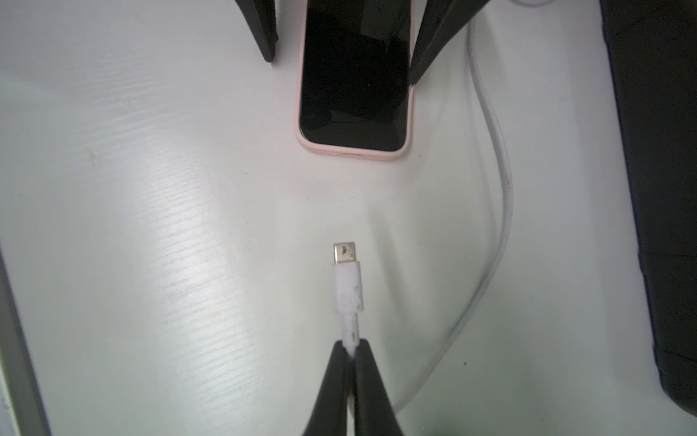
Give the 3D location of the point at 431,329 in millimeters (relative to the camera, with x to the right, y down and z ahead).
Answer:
(58, 72, 180)

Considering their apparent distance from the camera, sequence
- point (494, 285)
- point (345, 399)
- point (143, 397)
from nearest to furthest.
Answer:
point (345, 399) → point (143, 397) → point (494, 285)

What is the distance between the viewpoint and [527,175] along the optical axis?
0.200 metres

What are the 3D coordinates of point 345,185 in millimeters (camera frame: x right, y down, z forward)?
(-2, -21, 173)

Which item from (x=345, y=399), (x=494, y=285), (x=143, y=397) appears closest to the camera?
(x=345, y=399)

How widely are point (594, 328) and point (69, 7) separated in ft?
1.364

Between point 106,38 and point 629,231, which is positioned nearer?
point 106,38

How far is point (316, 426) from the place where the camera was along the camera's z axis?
0.201 ft

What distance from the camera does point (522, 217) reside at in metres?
0.198

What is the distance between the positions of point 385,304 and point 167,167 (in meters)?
0.160

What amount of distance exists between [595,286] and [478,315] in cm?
10.7

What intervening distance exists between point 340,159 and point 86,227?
15.2 centimetres

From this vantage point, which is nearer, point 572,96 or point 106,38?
point 106,38

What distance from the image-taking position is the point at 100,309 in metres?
0.143

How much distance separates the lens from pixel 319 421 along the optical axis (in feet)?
0.206

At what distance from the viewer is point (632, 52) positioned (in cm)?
20.1

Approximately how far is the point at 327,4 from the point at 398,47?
5.5 centimetres

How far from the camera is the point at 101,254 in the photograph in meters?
0.145

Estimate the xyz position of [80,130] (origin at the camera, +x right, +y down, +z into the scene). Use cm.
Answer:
(-15.5, -4.7, 14.6)

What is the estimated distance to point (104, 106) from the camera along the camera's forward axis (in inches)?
5.84

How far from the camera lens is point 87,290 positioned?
0.468 feet

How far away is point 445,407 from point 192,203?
0.686 ft
